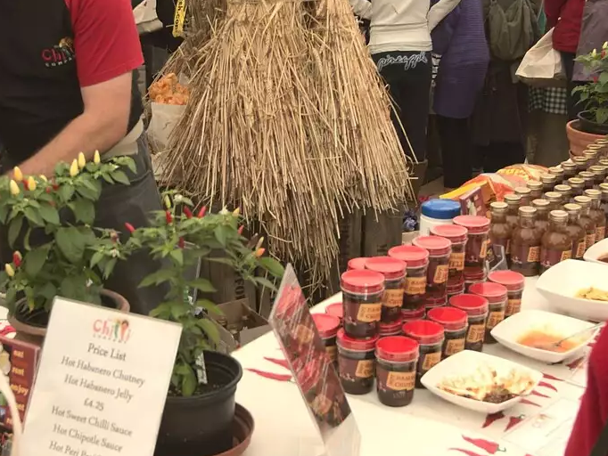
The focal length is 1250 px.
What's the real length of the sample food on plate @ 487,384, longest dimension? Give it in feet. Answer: 0.4
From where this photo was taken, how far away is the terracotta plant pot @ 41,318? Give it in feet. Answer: 5.3
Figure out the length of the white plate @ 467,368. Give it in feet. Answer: 0.6
